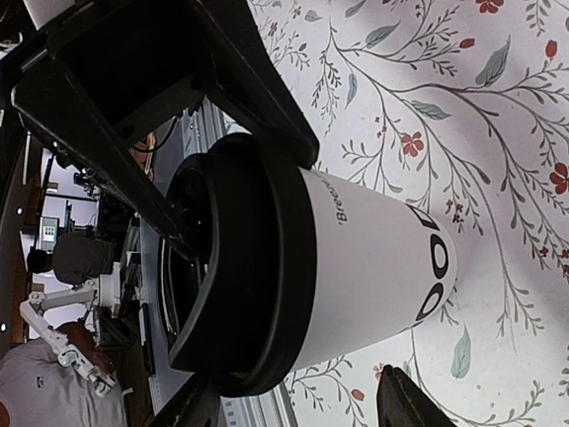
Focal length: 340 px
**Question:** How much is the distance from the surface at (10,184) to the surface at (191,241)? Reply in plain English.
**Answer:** Straight-line distance, the surface at (10,184) to the surface at (191,241): 4485 millimetres.

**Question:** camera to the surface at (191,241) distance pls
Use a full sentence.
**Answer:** The camera is separated from the surface at (191,241) by 92 millimetres.

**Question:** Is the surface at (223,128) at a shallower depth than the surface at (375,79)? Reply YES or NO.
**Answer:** NO

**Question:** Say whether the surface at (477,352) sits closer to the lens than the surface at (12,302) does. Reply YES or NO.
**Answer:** YES

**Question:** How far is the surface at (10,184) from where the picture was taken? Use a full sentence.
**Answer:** As far as I can tell, the surface at (10,184) is 3126 millimetres from the camera.

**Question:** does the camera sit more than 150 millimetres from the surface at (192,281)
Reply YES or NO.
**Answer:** NO

